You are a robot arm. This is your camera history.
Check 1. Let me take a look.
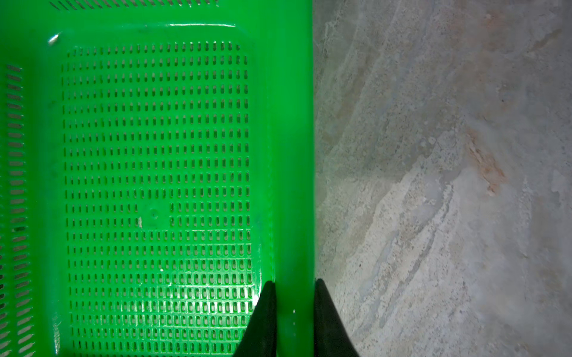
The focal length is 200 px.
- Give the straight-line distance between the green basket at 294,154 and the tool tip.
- 0.062 m
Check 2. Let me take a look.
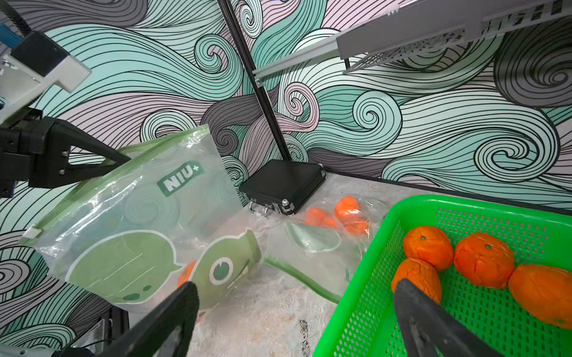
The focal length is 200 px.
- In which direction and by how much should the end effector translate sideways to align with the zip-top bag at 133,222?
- left by 0.205 m
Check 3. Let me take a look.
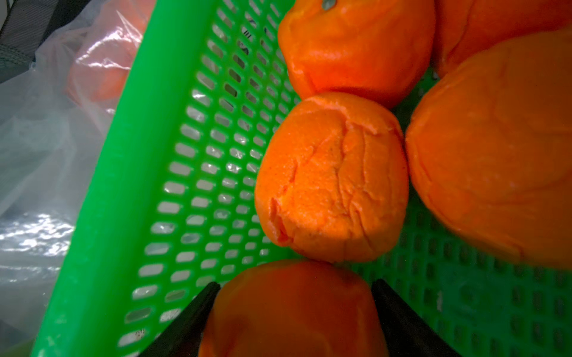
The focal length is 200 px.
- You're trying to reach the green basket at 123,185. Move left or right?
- left
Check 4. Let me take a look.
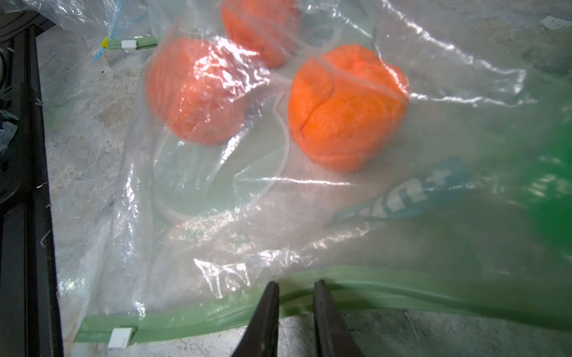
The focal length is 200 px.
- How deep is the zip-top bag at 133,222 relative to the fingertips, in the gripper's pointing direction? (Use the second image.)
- 0.141 m
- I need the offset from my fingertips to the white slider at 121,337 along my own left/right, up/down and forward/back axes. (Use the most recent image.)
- left by 0.099 m / down by 0.041 m / forward by 0.001 m
